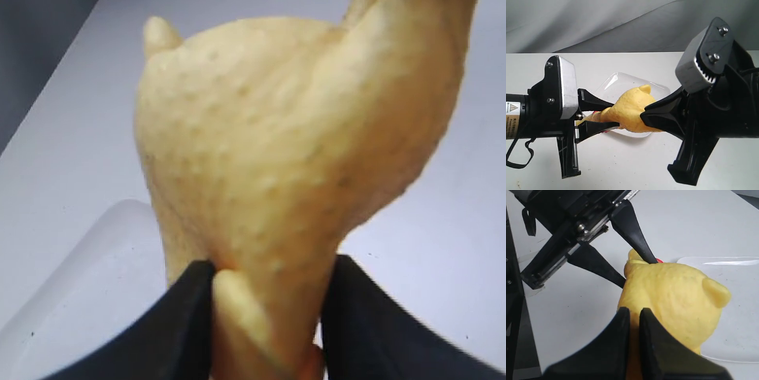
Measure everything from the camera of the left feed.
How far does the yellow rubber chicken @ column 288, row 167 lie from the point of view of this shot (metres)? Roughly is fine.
Approximately 0.08 metres.
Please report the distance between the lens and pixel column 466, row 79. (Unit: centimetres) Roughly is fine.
Looks like 41 centimetres.
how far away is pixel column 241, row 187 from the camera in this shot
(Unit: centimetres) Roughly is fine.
Roughly 9 centimetres from the viewpoint.
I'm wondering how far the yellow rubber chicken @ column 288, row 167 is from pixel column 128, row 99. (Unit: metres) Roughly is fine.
Roughly 0.55 metres in a straight line.
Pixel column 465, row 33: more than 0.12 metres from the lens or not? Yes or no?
no
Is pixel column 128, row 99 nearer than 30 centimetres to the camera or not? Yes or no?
no
